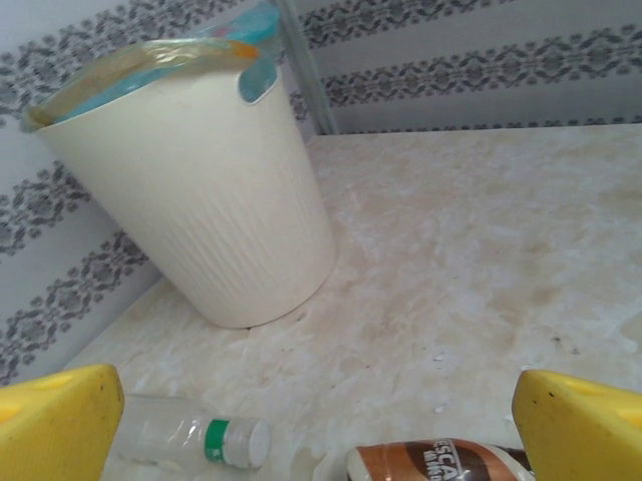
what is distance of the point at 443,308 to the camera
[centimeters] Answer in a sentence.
It's roughly 41.4 centimetres from the lens.
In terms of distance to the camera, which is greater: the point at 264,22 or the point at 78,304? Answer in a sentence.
The point at 78,304 is more distant.
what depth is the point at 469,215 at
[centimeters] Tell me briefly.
Depth: 50.8 centimetres.
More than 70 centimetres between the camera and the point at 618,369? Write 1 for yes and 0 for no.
0
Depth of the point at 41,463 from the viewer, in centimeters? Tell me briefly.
Estimated at 6.9 centimetres.
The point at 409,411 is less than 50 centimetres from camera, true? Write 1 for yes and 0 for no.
1
